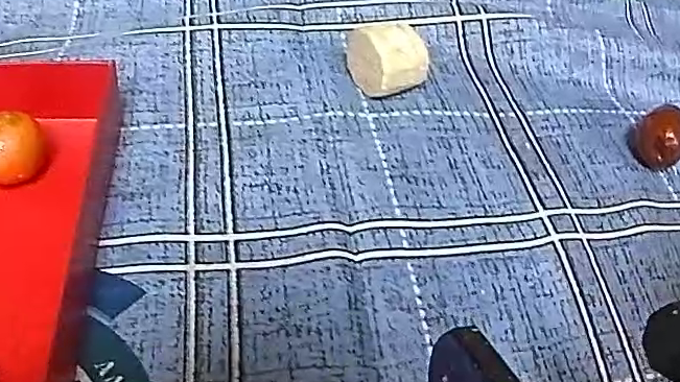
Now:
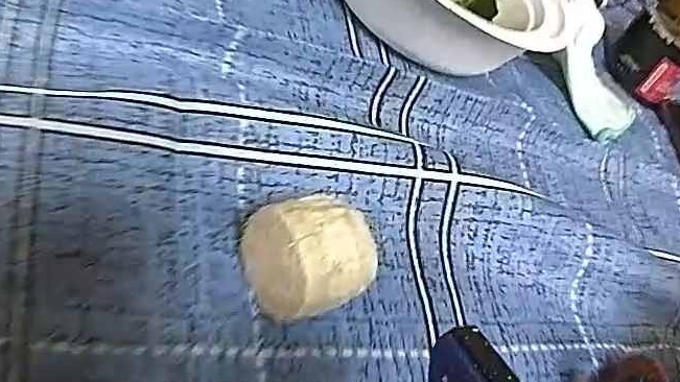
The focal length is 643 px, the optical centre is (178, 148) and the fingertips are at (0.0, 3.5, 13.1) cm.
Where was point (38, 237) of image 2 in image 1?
[227, 79]
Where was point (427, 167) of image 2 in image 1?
[463, 14]
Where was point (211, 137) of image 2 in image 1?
[321, 20]
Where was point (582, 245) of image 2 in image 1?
[596, 44]
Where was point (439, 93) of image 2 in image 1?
out of view
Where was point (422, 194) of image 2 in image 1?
[464, 30]
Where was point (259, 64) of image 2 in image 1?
out of view
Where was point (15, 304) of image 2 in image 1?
[218, 108]
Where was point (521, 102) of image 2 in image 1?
out of view
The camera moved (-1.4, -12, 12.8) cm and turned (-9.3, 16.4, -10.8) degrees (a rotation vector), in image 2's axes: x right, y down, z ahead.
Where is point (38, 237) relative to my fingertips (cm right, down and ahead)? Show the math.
In image 1: (227, 79)
Lens distortion: small
Corrected for the turn = (227, 79) rotated by (9.3, -16.4, 10.8) degrees = (63, -38)
Parallax in y = -38 - 237 = -275 px
Pixels from centre = -38 - 148 = -186 px
Depth = (focal length * move down - pixels from centre * move ahead) / parallax = (643 * (-12) - (-186) * 12.8) / (-275) = (-7716 - (-2380.8)) / (-275) = -5335.2 / (-275) = 19.4 cm
Right of the camera = (x - centre x) * depth / focal length = (38 - 178) * 19.4 / 643 = -4.2 cm
Down from the camera = (y - centre y) * depth / focal length = (237 - 148) * 19.4 / 643 = 2.7 cm
From the fingertips = (right, down, depth) - fingertips = (-4.2, 2.7, 19.4) - (0.0, 3.5, 13.1) = (-4.2, -0.8, 6.3) cm
Between the fingers? no
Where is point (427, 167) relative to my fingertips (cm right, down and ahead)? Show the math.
In image 1: (463, 14)
Lens distortion: noticeable, but triangulation still works here
Corrected for the turn = (463, 14) rotated by (9.3, -16.4, 10.8) degrees = (298, -45)
Parallax in y = -45 - 167 = -212 px
Pixels from centre = -45 - 148 = -193 px
Depth = (focal length * move down - pixels from centre * move ahead) / parallax = (643 * (-12) - (-193) * 12.8) / (-212) = (-7716 - (-2470.4)) / (-212) = -5245.6 / (-212) = 24.7 cm
Right of the camera ≈ 10.2 cm
Down from the camera ≈ 0.8 cm
From the fingertips = (right, down, depth) - fingertips = (10.2, 0.8, 24.7) - (0.0, 3.5, 13.1) = (10.2, -2.7, 11.6) cm
Between the fingers? no
